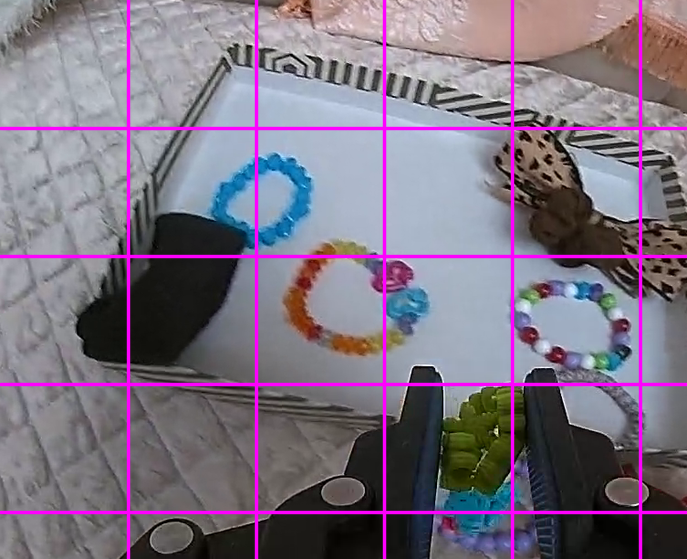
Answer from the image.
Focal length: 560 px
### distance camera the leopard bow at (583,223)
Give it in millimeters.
That's 304 millimeters.

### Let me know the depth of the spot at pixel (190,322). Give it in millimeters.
Somewhere near 261 millimeters.

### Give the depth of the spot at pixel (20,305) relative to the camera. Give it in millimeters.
About 290 millimeters.

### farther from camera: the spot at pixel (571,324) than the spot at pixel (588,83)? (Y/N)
N

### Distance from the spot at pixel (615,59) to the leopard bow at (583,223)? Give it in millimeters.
Straight line: 218 millimeters.

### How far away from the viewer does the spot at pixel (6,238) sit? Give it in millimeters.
That's 310 millimeters.

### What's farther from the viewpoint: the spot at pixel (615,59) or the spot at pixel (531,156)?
The spot at pixel (615,59) is further away.

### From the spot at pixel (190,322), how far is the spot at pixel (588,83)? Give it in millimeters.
Straight line: 398 millimeters.

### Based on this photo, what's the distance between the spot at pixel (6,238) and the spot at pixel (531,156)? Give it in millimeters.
Around 337 millimeters, point to point.

